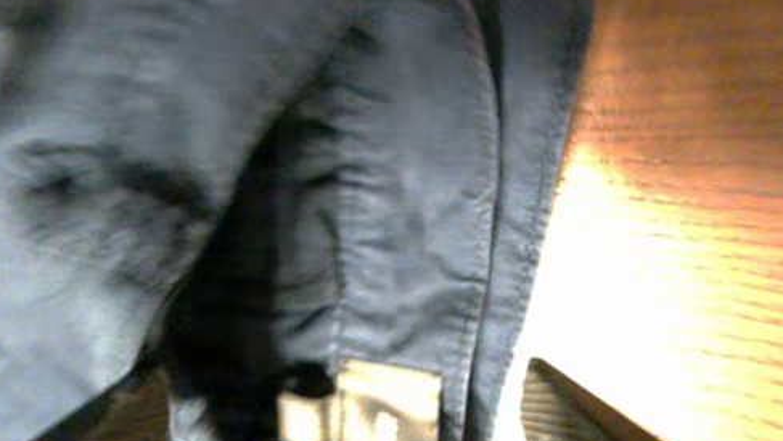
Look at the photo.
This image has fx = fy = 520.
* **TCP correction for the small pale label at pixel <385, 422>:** 1.4 centimetres right and 5.6 centimetres down.
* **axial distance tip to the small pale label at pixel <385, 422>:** 4.8 centimetres.
